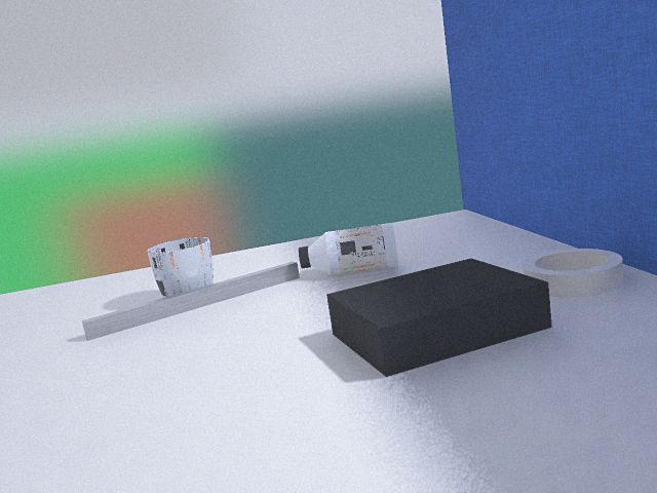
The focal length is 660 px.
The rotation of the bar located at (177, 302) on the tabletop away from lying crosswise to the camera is 31°.
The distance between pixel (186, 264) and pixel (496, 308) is 0.433 m.
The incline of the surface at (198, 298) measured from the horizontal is 90°.
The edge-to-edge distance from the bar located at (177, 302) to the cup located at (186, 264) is 0.010 m.
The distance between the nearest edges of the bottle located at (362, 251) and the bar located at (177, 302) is 0.006 m.
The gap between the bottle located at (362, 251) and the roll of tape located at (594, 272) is 0.177 m.
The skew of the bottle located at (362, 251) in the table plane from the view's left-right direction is 2°.
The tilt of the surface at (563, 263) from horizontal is 90°.
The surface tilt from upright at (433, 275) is 90°.
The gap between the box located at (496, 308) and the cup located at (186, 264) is 0.262 m.
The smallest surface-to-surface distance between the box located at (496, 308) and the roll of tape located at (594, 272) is 0.050 m.
